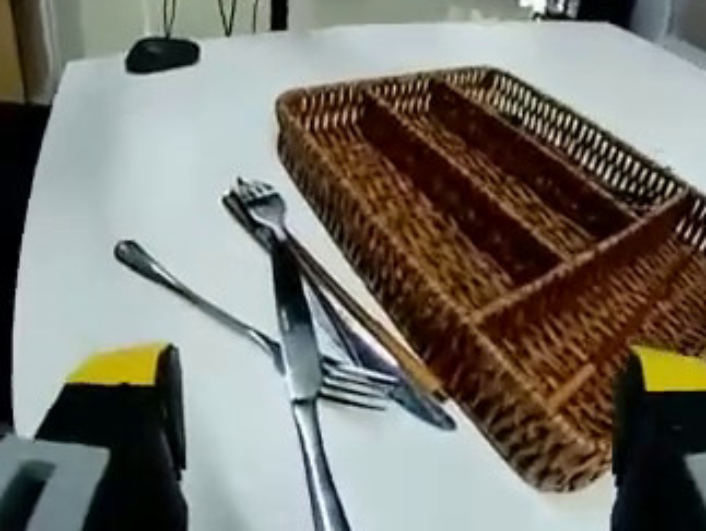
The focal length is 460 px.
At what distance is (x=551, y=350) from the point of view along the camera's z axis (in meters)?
0.252

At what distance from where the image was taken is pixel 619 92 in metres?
0.570

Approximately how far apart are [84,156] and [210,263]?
194mm

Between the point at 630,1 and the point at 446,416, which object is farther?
the point at 630,1

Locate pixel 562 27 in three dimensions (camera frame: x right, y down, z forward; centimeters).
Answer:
(44.9, -49.0, 80.9)

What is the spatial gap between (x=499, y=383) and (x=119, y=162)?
1.125 ft

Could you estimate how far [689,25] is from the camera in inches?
55.68

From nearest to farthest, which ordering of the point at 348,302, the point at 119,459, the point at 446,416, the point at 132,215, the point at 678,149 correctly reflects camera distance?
the point at 119,459, the point at 446,416, the point at 348,302, the point at 132,215, the point at 678,149

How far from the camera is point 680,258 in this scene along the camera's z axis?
1.006 feet

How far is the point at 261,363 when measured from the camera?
24.2 cm

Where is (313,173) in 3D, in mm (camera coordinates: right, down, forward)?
(-28, -64, 318)

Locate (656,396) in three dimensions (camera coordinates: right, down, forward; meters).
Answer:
(0.063, 0.033, 0.082)

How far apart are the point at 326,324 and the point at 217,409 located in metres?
0.082

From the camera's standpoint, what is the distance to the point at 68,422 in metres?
0.077

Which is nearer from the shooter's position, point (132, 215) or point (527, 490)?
point (527, 490)

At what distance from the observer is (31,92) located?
163.2 centimetres

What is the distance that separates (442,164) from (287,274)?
136mm

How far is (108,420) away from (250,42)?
62.4 cm

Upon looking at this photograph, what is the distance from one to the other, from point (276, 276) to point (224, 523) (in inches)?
6.17

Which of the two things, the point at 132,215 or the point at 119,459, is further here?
the point at 132,215

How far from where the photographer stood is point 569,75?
0.595 metres

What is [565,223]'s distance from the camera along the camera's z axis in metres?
0.333

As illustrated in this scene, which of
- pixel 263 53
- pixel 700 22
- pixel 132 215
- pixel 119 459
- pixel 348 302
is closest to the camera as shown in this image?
pixel 119 459
